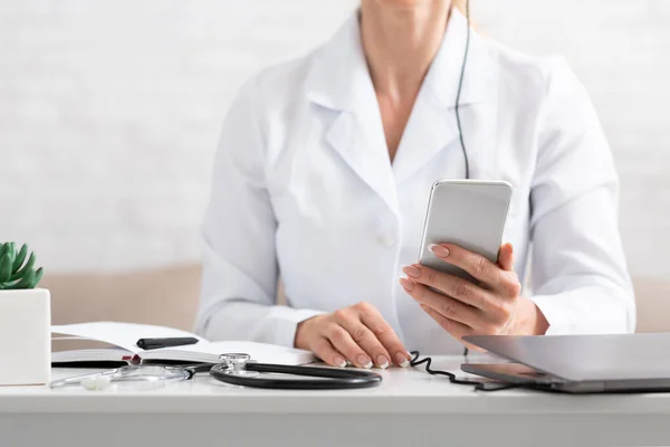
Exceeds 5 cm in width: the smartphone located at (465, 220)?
yes

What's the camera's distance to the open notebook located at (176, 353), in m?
1.153 m

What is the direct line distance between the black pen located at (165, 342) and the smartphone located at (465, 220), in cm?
31.2 cm

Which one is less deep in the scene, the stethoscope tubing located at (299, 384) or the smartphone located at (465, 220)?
the stethoscope tubing

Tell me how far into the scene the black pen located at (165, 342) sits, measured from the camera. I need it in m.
1.212 m

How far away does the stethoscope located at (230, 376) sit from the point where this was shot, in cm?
102.0 cm

